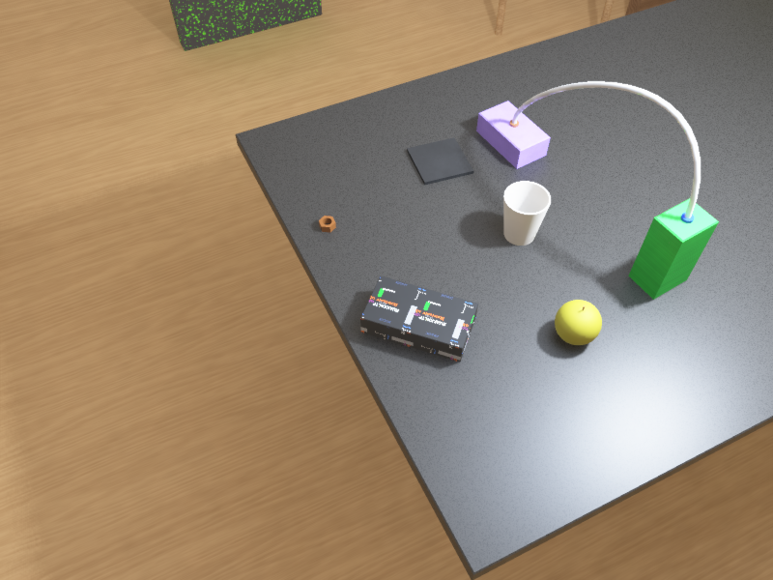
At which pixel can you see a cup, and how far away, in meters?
(524, 201), 1.198 meters

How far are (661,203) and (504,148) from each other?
11.68 inches

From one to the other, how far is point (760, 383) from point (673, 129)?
0.568 metres

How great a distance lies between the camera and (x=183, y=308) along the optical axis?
1.961m

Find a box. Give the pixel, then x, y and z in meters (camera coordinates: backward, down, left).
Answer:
(419, 318), at (-1.064, 0.043, -0.050)

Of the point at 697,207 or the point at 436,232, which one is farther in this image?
the point at 436,232

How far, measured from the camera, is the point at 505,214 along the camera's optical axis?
3.821ft

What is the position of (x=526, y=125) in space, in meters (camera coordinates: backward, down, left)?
(-1.321, -0.307, -0.260)

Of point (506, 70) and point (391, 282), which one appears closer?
point (391, 282)

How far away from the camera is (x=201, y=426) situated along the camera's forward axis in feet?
5.725

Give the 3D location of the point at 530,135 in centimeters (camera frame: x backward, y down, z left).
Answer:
(-130.3, -28.4, -26.6)

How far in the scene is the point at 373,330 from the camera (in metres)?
1.079

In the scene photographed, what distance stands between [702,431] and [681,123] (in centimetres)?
43.0

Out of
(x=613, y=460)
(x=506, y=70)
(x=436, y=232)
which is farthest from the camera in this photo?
(x=506, y=70)

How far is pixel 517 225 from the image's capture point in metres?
1.159

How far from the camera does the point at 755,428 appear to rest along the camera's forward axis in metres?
1.013

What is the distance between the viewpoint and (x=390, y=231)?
1.223 meters

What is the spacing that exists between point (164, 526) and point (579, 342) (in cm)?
105.9

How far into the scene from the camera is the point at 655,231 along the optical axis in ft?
3.480
